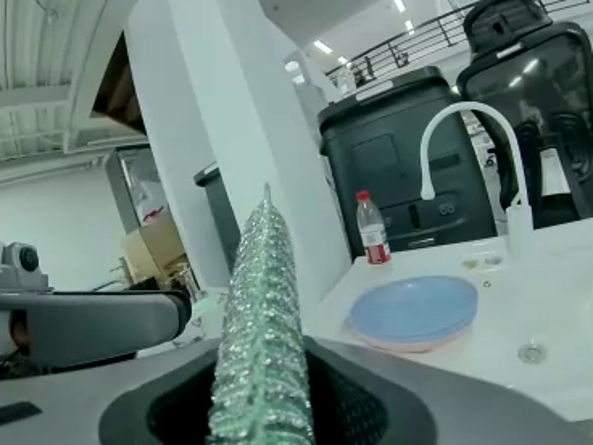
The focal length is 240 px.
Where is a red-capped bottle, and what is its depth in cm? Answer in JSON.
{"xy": [368, 226], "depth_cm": 59.7}
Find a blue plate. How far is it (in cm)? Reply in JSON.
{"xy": [414, 308], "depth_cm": 44.8}
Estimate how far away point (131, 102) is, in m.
2.466
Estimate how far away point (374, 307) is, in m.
0.500
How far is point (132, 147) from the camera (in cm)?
212.6
